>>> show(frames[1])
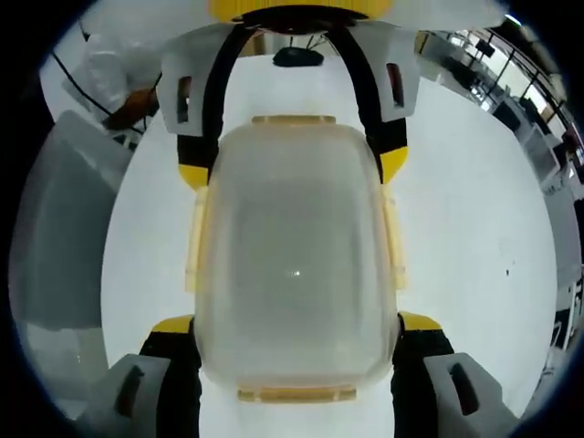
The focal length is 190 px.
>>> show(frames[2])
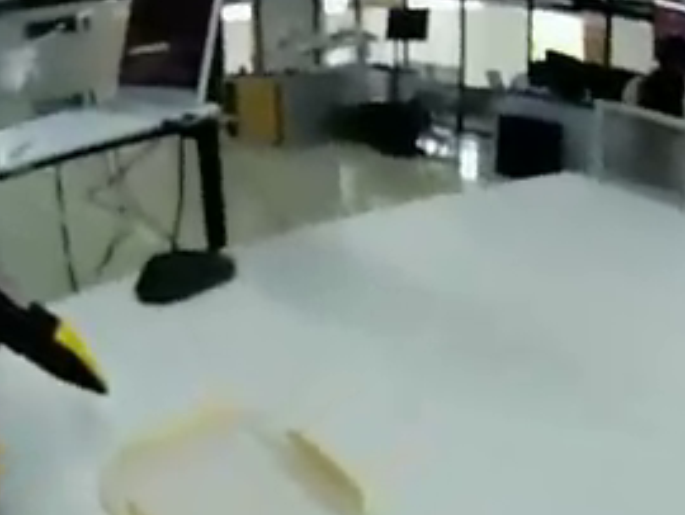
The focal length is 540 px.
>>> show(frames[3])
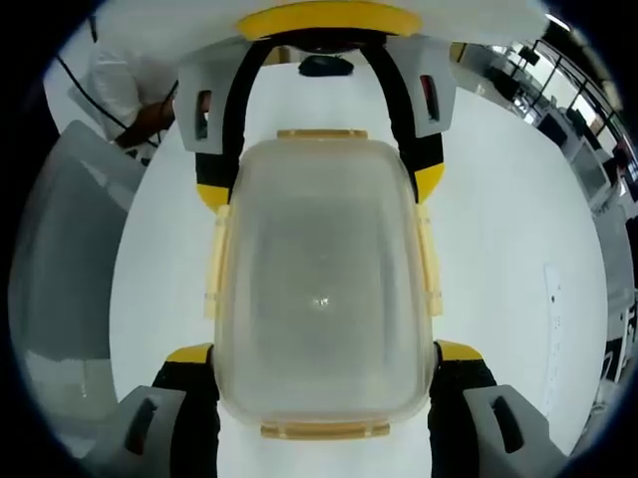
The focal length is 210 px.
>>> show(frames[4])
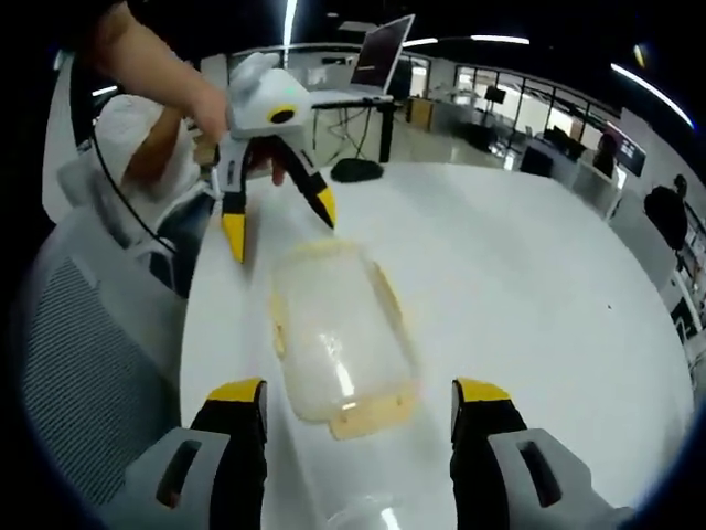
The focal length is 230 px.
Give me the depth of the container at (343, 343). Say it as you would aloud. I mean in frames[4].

nineteen centimetres

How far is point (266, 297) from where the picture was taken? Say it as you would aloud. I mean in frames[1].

eleven centimetres

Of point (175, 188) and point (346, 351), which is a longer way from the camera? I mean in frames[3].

point (175, 188)

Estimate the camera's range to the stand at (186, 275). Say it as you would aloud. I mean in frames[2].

forty-nine centimetres

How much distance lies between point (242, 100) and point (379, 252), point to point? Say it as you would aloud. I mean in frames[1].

twenty-eight centimetres

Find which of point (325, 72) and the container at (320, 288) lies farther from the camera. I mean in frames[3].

point (325, 72)

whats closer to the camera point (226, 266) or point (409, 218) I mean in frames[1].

point (226, 266)

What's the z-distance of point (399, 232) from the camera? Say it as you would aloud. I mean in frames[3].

twelve centimetres

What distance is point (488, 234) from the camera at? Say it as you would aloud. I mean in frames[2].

sixty-eight centimetres

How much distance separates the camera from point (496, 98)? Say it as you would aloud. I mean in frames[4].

two hundred ninety-one centimetres

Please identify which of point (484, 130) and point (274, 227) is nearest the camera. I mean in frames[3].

point (274, 227)

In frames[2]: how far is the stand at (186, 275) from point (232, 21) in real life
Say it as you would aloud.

five hundred sixty-one centimetres

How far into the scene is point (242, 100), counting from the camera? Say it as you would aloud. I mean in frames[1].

twenty-four centimetres

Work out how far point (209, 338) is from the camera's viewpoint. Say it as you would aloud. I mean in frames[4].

nineteen centimetres

